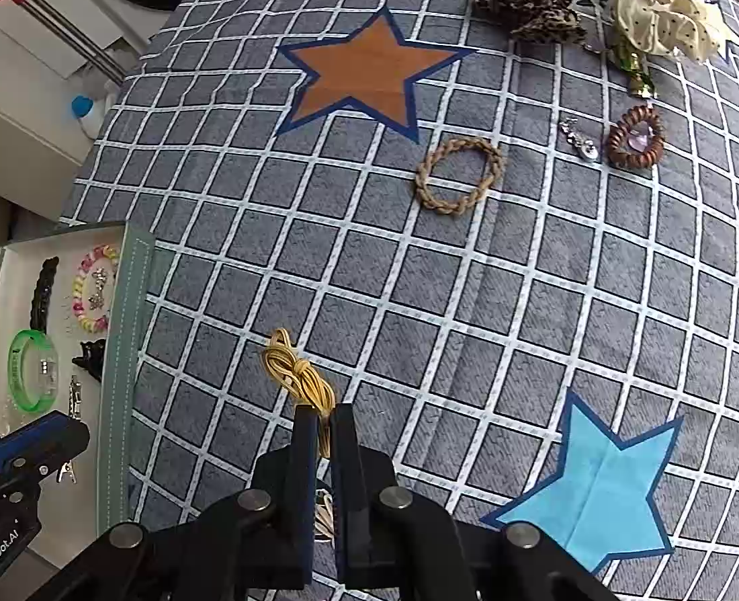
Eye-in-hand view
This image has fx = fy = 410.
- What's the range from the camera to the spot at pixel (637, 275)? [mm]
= 223
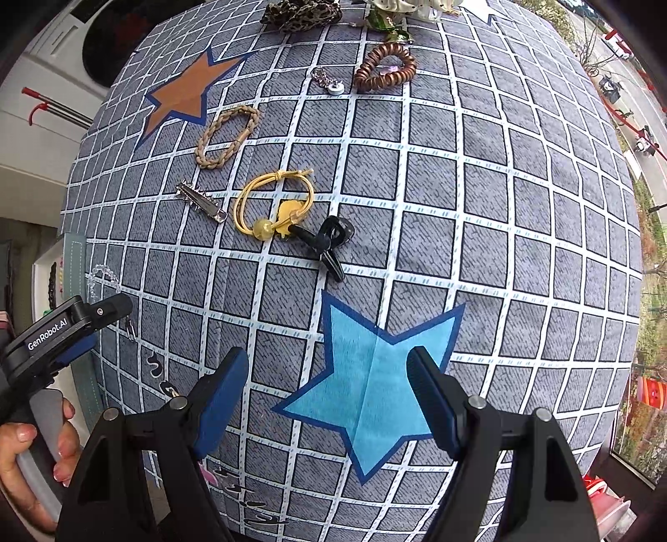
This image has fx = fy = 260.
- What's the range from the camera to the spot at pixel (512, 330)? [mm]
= 135
